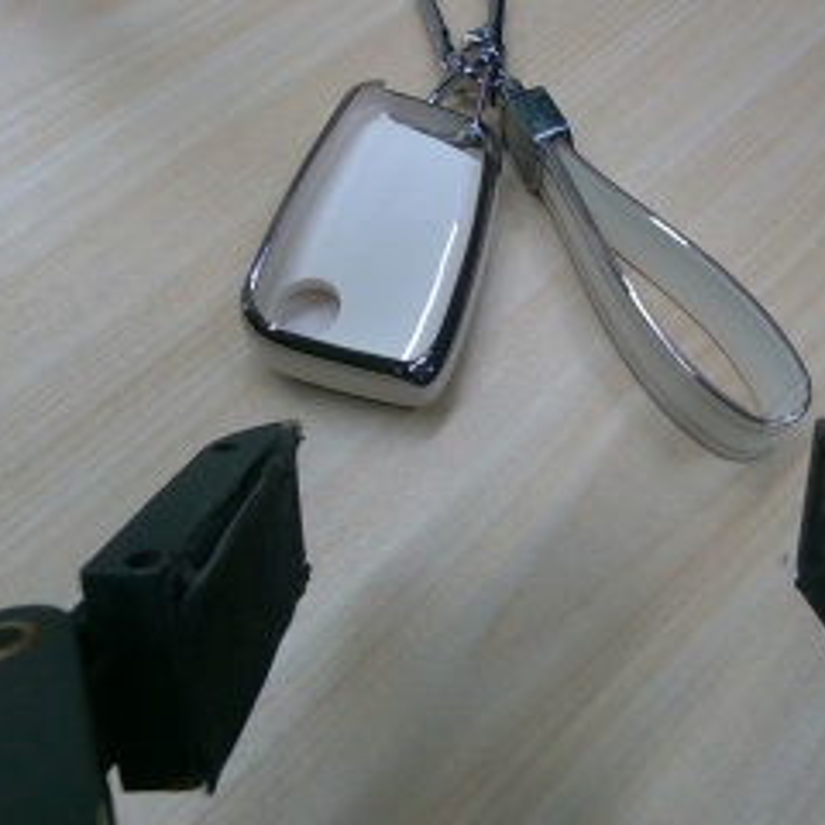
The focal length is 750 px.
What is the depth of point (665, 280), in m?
0.16
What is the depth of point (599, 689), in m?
0.12
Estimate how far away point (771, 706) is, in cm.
12.5
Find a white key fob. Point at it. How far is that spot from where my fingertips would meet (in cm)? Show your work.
Where the fingertips would meet: pixel (558, 462), depth ≈ 11.4 cm
White key fob: pixel (359, 290), depth ≈ 14.2 cm
Ahead = object depth − fingertip depth = 14.2 − 11.4 = 2.8 cm
Right of the fingertips ≈ -3.5 cm
Down from the fingertips ≈ -3.1 cm
Distance = √(ahead² + right² + down²) = √(2.8² + (-3.5)² + (-3.1)²) = 5.4 cm
